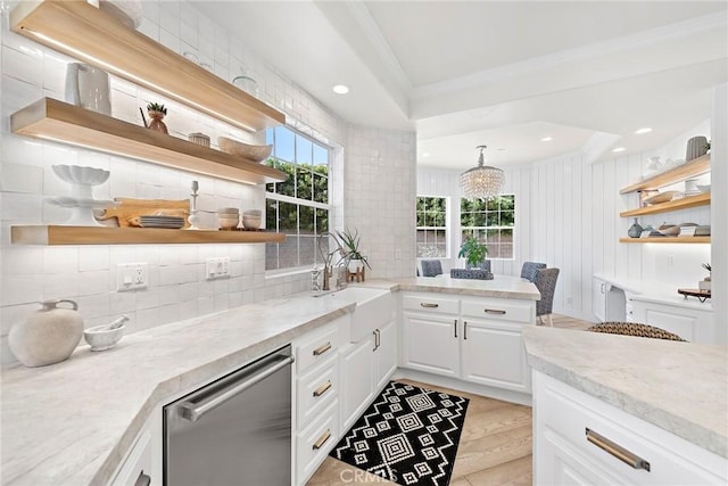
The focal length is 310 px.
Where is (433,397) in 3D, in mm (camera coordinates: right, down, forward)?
(584, 1291, 2613)

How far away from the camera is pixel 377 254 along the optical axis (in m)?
3.45

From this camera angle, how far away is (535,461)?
1.08 metres

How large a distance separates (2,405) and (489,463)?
216 cm

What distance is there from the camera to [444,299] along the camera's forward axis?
275cm

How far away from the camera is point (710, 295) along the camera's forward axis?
258 centimetres

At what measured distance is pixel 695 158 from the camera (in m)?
2.92

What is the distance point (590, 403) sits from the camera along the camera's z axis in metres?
0.88

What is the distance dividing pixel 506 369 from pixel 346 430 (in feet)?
4.49

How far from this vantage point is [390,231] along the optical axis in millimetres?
3518

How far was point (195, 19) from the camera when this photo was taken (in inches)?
66.3

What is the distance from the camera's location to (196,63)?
1480 millimetres

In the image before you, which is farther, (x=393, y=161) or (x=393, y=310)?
(x=393, y=161)

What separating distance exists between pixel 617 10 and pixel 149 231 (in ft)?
10.0

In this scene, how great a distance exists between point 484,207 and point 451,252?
1137 millimetres

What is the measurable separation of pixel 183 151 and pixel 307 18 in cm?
106

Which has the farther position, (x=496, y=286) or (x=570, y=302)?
(x=570, y=302)

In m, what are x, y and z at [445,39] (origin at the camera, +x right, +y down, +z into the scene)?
(0.62, -1.54, 2.38)

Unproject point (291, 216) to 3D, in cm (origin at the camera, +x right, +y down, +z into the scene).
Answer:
(-61, -22, 266)

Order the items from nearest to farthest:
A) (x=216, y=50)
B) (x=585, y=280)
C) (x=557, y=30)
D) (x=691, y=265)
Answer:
(x=216, y=50) → (x=557, y=30) → (x=691, y=265) → (x=585, y=280)

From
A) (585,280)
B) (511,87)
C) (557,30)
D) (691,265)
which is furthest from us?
(585,280)

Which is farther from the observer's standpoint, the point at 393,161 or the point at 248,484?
the point at 393,161

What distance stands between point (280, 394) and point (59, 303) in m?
0.89
